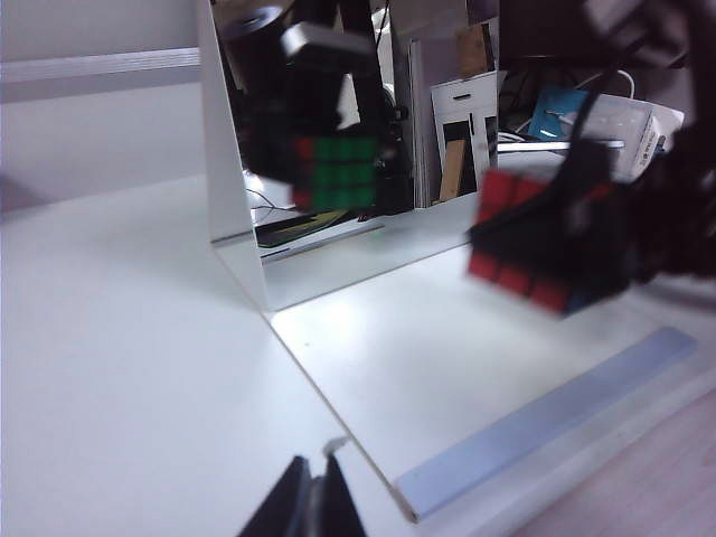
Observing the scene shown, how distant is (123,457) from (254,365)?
0.075 meters

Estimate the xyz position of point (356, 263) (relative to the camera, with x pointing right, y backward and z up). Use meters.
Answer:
(-0.008, -0.363, 0.005)

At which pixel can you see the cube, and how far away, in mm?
[514, 278], 220 mm

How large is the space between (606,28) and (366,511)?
0.220 metres

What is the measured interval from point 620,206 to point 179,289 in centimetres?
27.7

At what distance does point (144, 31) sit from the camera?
546mm

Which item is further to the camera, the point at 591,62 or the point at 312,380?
the point at 591,62

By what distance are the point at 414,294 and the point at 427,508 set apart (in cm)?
15.4

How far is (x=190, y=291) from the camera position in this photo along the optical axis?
0.340 metres

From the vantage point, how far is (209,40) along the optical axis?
0.832ft

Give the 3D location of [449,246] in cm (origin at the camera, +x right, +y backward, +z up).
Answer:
(6.2, -38.6, 1.8)

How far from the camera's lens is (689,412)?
9.66 inches

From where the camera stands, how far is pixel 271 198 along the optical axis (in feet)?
1.410

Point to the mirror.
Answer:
(335, 178)

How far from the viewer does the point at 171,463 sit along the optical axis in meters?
0.221

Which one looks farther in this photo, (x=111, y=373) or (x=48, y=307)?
(x=48, y=307)

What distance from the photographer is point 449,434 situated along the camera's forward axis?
233 mm

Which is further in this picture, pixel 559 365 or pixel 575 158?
pixel 559 365

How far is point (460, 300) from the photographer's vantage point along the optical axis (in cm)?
32.7
